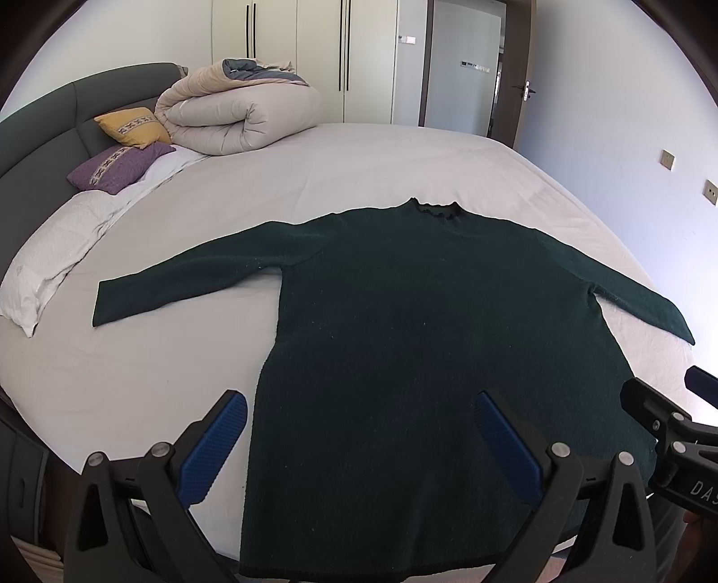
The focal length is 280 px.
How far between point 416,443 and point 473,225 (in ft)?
1.255

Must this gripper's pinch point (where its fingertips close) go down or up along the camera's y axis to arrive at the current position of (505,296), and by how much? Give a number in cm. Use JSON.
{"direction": "up", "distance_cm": 4.7}

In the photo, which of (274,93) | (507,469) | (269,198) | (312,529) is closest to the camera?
(507,469)

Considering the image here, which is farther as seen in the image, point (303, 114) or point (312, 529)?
point (303, 114)

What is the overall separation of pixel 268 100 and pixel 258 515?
1123 millimetres

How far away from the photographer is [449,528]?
0.474 ft

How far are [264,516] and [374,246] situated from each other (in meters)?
0.343

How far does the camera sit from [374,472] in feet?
0.594

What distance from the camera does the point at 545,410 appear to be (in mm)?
206

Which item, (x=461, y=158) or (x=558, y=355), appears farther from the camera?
(x=461, y=158)

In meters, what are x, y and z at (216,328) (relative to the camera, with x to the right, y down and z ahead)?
(-0.164, 0.027, 0.290)

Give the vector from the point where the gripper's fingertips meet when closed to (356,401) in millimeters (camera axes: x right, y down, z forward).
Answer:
(0, 48, 96)

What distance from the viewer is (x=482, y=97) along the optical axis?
2279 mm

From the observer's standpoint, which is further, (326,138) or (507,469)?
(326,138)

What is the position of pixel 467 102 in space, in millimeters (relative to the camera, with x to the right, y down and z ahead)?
(1299, -2363, 2332)

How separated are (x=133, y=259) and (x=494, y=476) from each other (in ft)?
2.068

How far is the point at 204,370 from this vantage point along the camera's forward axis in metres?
0.252

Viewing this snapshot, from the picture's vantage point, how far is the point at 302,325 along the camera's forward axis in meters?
0.288

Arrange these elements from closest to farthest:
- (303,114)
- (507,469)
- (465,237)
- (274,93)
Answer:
1. (507,469)
2. (465,237)
3. (274,93)
4. (303,114)

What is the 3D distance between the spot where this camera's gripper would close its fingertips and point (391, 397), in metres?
0.113

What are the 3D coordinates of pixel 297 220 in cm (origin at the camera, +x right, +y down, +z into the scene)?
(-10.3, -14.9, 45.6)

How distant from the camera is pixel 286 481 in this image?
6.93 inches

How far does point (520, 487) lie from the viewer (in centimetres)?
6.4

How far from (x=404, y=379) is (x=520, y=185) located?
728 mm

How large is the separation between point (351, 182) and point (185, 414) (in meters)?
0.565

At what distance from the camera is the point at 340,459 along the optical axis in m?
0.190

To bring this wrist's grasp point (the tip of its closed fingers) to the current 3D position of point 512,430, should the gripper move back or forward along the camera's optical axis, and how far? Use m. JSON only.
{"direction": "back", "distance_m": 0.052}
